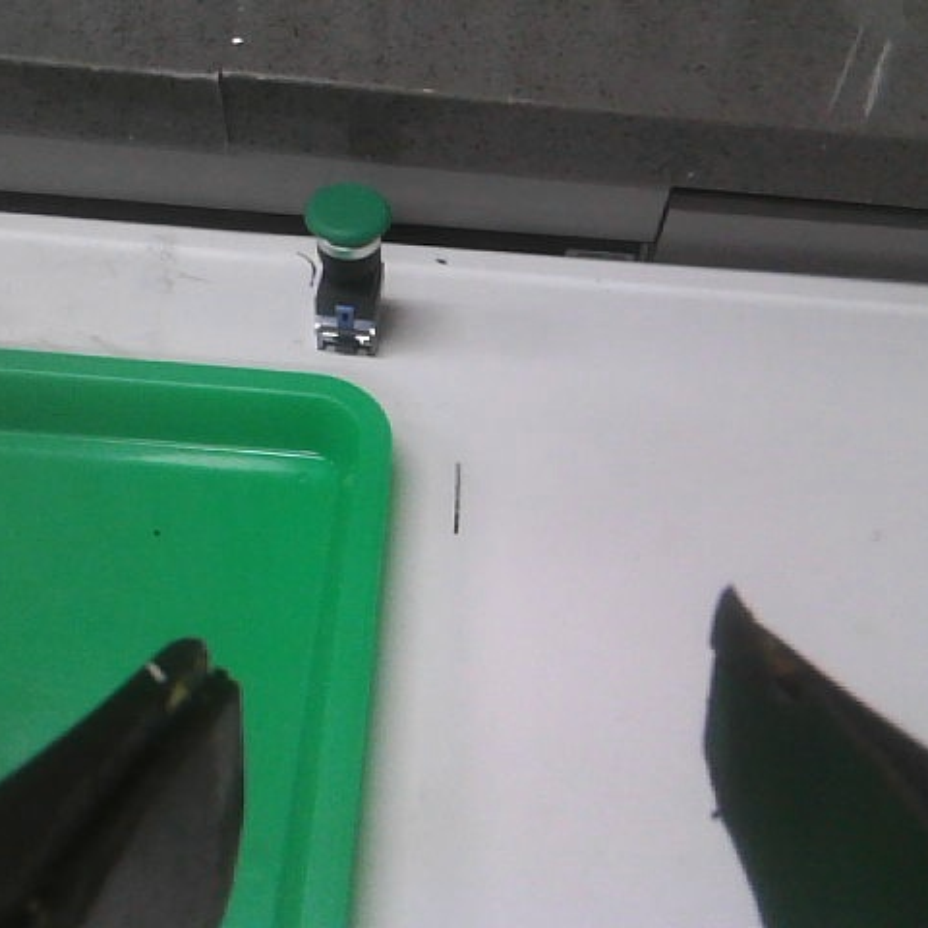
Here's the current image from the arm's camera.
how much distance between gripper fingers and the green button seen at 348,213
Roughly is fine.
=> 332mm
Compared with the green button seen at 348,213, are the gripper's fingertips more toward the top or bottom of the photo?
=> bottom
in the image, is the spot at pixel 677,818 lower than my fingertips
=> yes
